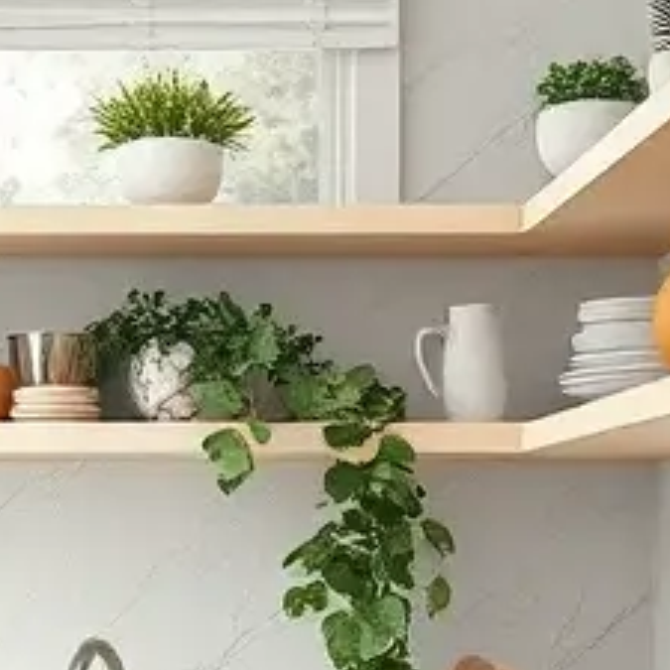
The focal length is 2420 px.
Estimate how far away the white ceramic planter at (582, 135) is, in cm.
347.7
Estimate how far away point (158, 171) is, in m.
3.586
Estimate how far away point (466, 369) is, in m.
3.674
